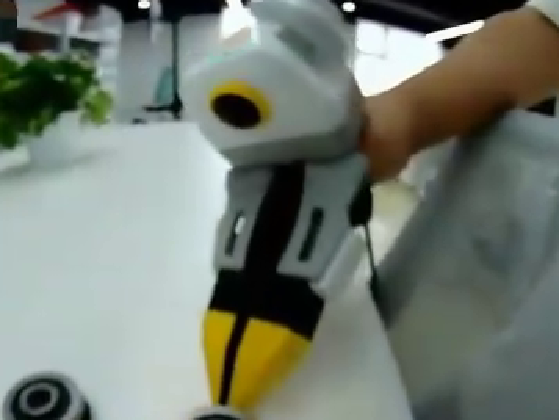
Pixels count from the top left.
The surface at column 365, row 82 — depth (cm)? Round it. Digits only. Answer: 500
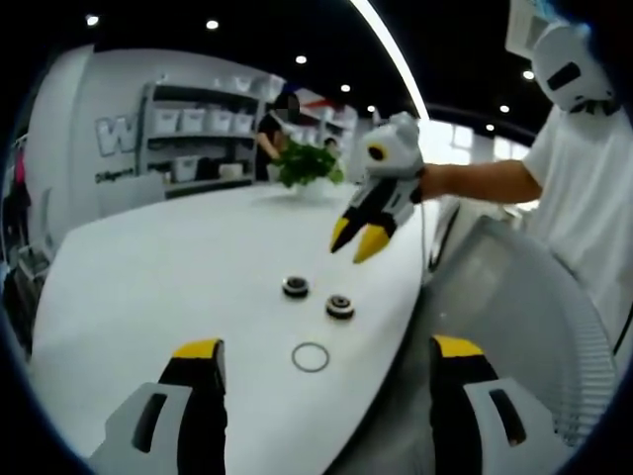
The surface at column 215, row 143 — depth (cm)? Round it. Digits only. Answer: 236
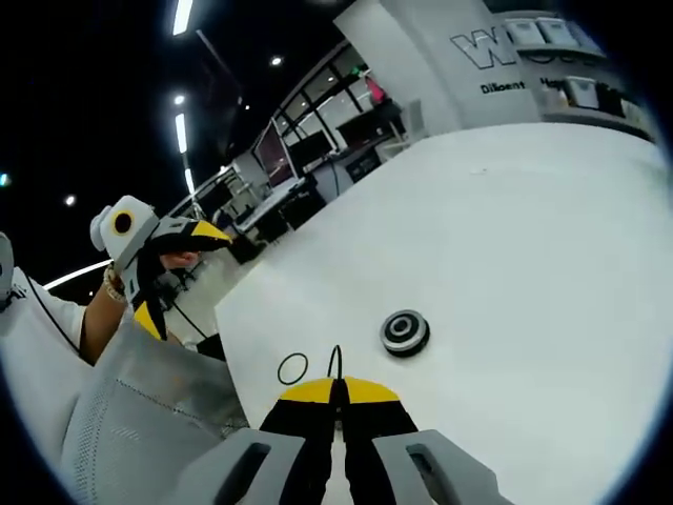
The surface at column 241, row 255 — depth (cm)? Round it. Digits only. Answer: 359
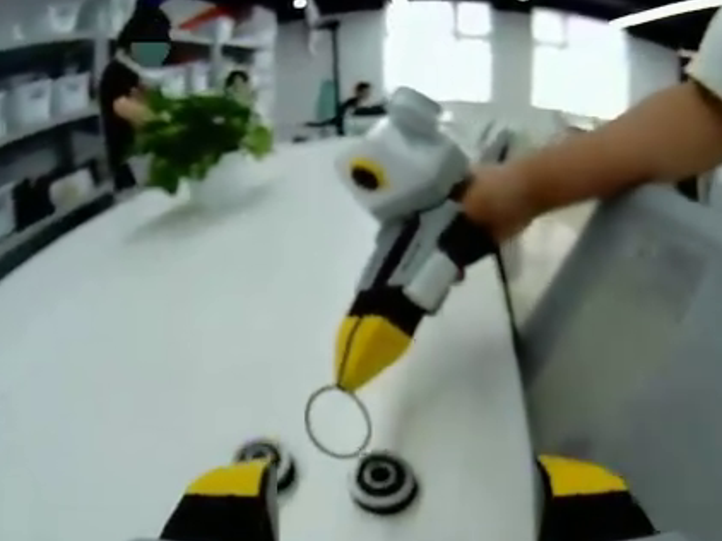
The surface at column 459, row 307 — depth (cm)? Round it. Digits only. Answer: 39
